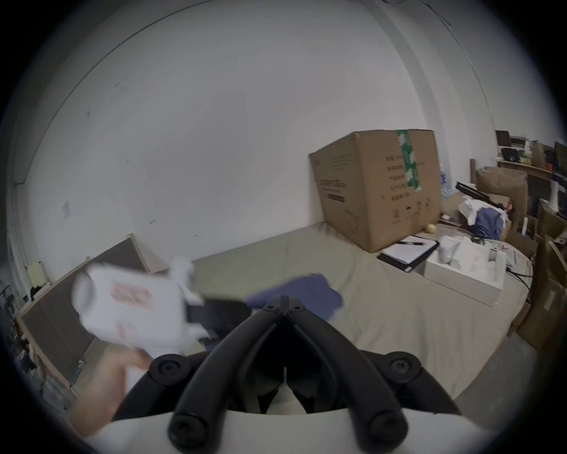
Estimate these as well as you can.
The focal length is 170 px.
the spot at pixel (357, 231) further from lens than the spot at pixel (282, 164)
no
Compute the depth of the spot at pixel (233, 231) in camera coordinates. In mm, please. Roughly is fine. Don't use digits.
one thousand one hundred fifty-two millimetres
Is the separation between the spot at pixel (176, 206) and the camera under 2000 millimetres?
yes
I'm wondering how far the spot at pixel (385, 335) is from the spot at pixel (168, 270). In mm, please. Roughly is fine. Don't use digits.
one thousand four hundred eleven millimetres
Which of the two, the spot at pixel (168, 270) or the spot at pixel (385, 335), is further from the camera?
the spot at pixel (168, 270)
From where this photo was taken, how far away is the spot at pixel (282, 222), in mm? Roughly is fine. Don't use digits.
one thousand one hundred eighty-seven millimetres
